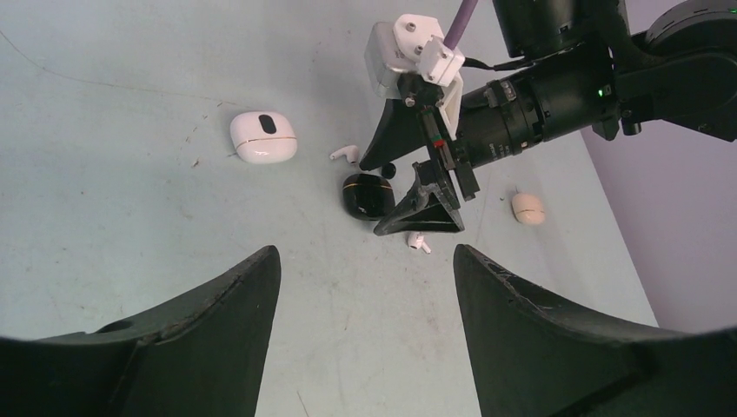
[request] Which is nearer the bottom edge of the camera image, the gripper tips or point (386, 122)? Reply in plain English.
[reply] The gripper tips are closer to the bottom edge than point (386, 122).
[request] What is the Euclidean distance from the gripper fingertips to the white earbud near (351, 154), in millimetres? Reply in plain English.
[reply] The gap between the jaw tips and the white earbud near (351, 154) is about 232 millimetres.
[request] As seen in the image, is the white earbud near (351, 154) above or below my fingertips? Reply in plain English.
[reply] In the image, the white earbud near (351, 154) is above the fingertips.
